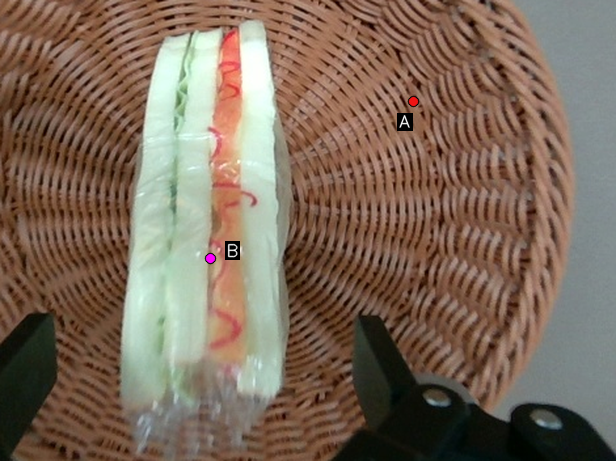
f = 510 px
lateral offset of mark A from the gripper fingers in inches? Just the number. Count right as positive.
+3.7
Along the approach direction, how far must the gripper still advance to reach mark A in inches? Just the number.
3.6
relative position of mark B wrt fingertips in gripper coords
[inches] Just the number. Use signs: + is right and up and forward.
[+0.0, +0.9, -0.1]
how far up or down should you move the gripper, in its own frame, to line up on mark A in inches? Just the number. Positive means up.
+2.6
